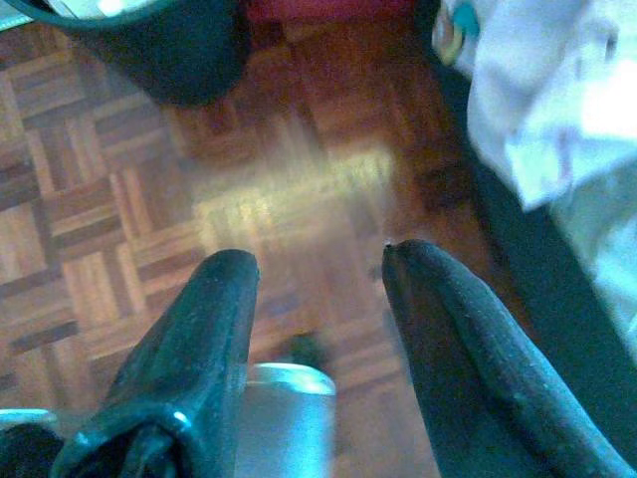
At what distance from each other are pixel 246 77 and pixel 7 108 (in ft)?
1.479

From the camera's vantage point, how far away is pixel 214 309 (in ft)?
0.225

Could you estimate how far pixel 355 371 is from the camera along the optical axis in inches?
25.39

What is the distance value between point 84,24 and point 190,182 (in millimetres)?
296

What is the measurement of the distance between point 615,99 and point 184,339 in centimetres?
25.7

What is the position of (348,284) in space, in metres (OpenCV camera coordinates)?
(0.053, 0.080, 0.652)

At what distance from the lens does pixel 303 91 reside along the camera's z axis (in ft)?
2.224

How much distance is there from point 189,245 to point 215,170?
135 millimetres

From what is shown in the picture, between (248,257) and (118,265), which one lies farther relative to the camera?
(118,265)

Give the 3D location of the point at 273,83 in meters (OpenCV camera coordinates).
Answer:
(-0.074, -0.262, 0.684)

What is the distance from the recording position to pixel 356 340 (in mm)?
647

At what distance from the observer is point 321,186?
665 millimetres

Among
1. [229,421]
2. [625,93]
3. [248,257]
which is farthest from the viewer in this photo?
[625,93]

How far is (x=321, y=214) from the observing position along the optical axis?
66.2 cm

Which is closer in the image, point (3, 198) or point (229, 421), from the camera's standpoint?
point (229, 421)

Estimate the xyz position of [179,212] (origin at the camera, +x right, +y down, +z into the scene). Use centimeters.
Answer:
(-23.6, -3.9, 68.7)

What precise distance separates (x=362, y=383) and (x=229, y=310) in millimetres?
624

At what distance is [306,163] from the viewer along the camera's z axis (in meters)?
0.669

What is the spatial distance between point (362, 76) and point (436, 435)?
672 millimetres

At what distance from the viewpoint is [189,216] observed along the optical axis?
0.684 m

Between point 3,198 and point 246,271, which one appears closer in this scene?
point 246,271

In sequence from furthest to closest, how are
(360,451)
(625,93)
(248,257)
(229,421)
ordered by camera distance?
(360,451), (625,93), (248,257), (229,421)

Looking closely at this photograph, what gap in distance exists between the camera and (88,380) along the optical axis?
68.7 centimetres
